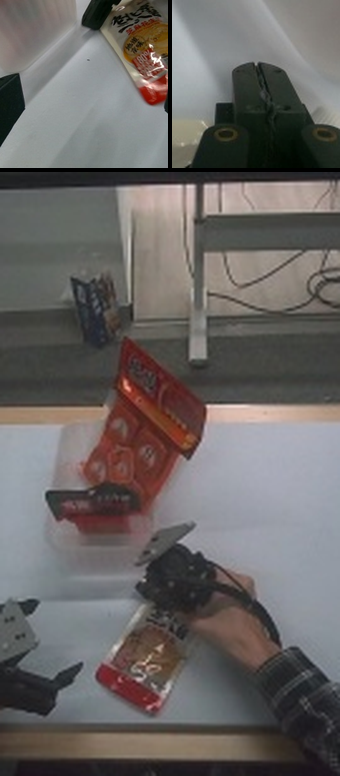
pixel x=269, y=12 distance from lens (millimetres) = 131
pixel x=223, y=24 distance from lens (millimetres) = 127
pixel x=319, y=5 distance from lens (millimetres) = 135
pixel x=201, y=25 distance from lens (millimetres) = 125
